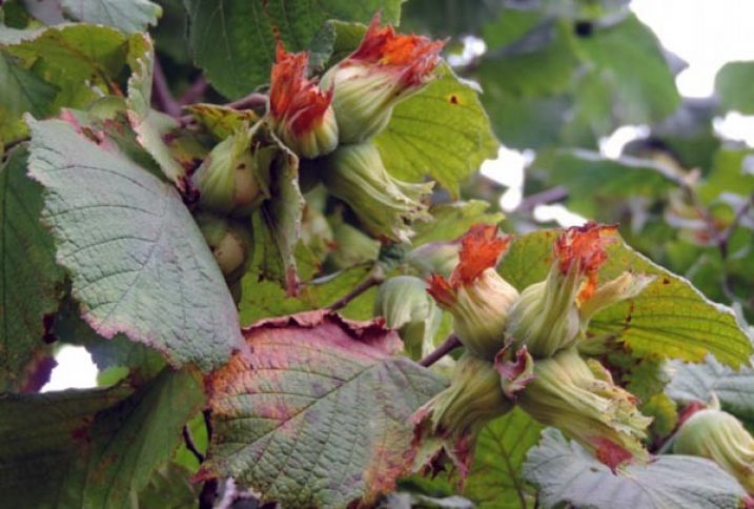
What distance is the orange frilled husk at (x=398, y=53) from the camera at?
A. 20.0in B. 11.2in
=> A
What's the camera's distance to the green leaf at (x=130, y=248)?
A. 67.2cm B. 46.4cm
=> B
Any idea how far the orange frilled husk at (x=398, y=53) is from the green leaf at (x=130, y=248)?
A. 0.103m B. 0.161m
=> A
